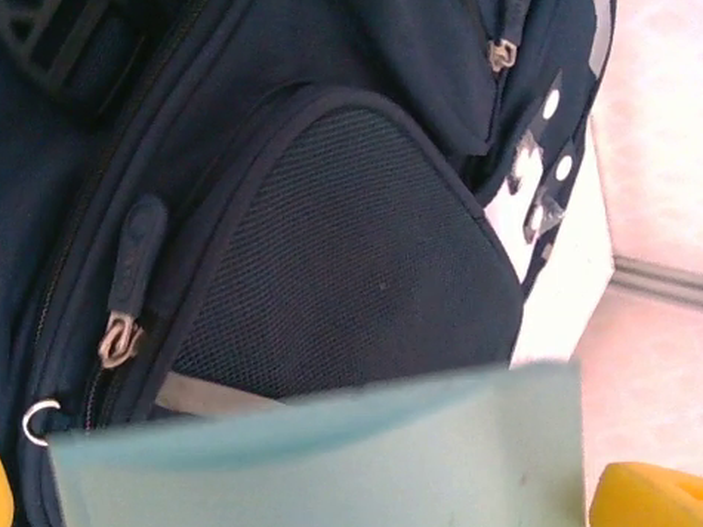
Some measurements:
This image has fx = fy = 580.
<question>Horizontally in the image, which side of the backpack at pixel (197, 184) is the gripper on?</question>
<answer>right</answer>
<question>In this image, which way should the gripper move vertically to get closer to the backpack at pixel (197, 184)? Answer up or down.</question>
<answer>up</answer>
